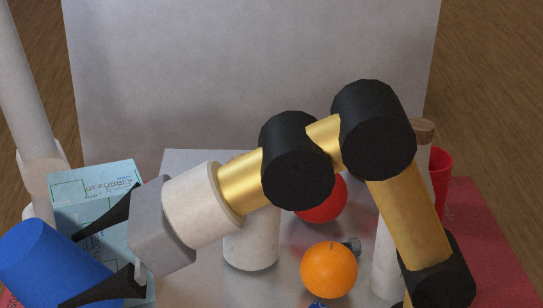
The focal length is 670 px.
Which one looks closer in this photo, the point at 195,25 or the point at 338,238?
the point at 338,238

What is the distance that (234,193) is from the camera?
60.2cm

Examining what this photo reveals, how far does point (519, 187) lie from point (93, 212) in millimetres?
1707

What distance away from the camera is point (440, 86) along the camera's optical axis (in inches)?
106.58

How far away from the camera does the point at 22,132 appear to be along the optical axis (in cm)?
80.1

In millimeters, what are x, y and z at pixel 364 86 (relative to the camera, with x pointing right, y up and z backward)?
(83, 60, -598)

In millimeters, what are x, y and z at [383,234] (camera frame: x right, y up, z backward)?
(130, -93, -776)

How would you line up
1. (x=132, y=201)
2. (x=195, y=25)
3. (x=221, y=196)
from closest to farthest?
(x=221, y=196), (x=132, y=201), (x=195, y=25)

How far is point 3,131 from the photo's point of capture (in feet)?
7.575

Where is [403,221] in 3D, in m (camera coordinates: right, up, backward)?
(0.123, -0.063, -0.627)

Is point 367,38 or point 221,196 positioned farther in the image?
point 367,38

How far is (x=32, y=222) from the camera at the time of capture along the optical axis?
0.650 meters

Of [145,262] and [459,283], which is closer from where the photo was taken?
[145,262]

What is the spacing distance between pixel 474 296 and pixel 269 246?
26.5 cm

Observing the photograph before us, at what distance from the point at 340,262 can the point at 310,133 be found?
24.4cm

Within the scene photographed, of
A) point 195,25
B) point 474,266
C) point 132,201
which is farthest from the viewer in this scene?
point 195,25

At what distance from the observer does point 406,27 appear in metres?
1.241

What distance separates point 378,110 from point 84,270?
0.325 m

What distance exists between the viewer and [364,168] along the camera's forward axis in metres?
0.579

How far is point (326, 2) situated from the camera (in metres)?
1.204

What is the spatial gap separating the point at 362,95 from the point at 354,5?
0.663m

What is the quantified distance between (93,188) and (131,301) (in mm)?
158

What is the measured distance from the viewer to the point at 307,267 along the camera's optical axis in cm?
79.2
